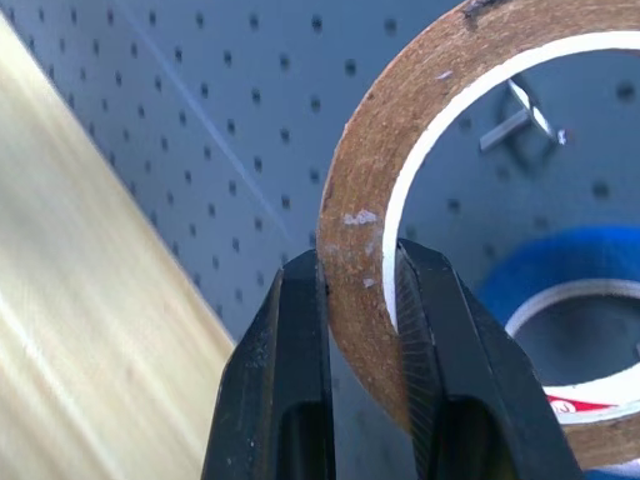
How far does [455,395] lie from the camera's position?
2.44 inches

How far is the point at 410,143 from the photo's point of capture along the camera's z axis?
0.088 metres

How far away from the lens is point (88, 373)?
0.854 feet

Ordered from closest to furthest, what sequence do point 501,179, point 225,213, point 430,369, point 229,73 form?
point 430,369 < point 501,179 < point 229,73 < point 225,213

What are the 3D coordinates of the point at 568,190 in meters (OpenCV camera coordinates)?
(0.090, -0.018, 0.176)

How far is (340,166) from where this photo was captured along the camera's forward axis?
9.0cm

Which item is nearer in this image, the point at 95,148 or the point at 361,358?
the point at 361,358

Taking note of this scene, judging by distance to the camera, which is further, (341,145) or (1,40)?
(1,40)

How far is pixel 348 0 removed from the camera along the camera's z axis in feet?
0.628

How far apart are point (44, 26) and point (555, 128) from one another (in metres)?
0.293

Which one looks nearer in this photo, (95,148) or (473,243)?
(473,243)

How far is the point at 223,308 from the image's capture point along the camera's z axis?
31.2 centimetres

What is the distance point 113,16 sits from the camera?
0.259 metres

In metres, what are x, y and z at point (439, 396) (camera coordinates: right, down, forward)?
(0.015, 0.020, 0.063)

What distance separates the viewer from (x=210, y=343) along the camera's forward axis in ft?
1.023

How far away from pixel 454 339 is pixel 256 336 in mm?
29

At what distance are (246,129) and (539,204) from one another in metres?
0.139

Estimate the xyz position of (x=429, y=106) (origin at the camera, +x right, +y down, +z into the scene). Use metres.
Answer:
(0.020, -0.024, 0.087)

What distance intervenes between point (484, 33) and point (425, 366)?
0.057m

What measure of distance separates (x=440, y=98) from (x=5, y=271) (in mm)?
254

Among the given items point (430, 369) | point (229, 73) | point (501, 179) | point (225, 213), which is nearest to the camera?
point (430, 369)

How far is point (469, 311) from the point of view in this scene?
76 millimetres

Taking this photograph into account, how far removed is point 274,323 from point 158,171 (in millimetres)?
239
